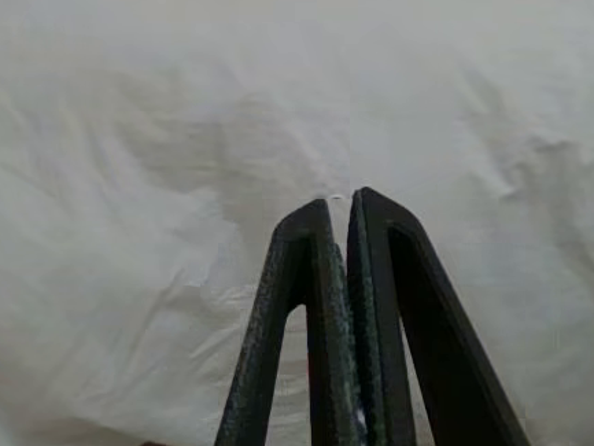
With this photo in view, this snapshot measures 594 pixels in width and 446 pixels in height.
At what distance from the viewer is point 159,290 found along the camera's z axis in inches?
28.90

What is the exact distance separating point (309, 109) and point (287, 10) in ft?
0.30

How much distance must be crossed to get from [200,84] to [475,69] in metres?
0.22

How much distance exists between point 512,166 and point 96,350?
0.37 m

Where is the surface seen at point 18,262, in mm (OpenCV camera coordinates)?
(-225, 32, 715)

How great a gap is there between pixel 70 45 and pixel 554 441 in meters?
0.55

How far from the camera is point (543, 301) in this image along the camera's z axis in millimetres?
759

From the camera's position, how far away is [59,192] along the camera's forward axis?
72.2 centimetres

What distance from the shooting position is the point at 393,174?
2.359 feet

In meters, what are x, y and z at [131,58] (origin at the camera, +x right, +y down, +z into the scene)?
(-0.135, -0.133, 0.729)

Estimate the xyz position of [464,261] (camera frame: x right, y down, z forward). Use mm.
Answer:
(135, 32, 731)

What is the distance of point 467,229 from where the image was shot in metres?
0.73

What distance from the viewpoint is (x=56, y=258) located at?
0.72 meters

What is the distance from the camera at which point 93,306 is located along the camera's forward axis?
0.72 meters

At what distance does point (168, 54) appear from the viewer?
2.391ft

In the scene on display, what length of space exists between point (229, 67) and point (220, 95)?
0.02m

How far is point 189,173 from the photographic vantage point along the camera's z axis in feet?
2.40

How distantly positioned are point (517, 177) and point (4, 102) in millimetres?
421
